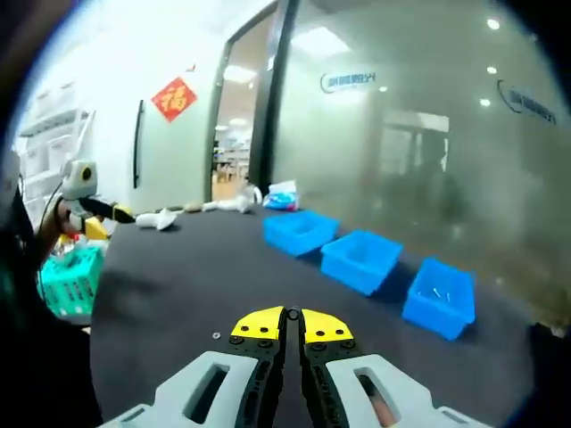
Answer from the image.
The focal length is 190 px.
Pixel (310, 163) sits 72.3 cm from the camera.
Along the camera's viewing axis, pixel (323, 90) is 60.4 cm out.
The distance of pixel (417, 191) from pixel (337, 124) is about 35.7 cm.
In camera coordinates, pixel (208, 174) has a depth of 159.7 cm.
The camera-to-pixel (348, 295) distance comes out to 28.7 cm.
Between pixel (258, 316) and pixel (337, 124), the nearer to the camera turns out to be pixel (258, 316).
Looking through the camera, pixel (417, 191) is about 43.8 cm away.
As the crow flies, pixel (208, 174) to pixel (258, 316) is 176.4 cm.
